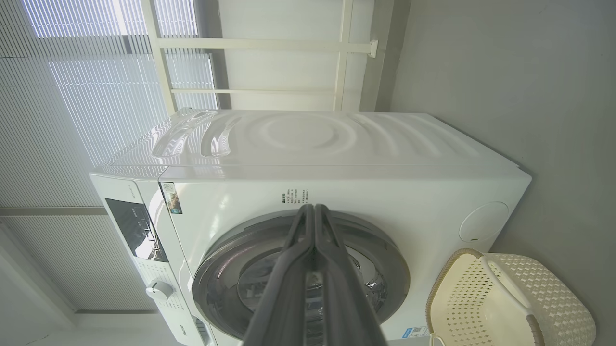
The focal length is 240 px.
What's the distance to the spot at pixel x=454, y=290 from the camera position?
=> Around 0.536 m
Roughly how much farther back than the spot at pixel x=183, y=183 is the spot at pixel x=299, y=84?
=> Around 0.825 m
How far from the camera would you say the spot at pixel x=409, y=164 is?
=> Around 0.471 m
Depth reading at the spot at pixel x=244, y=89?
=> Around 1.236 m
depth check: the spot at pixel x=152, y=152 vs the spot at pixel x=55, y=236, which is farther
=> The spot at pixel x=55, y=236
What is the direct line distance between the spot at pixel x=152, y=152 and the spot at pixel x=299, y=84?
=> Around 0.931 m
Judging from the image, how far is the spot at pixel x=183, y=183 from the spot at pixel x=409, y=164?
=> Around 0.426 m
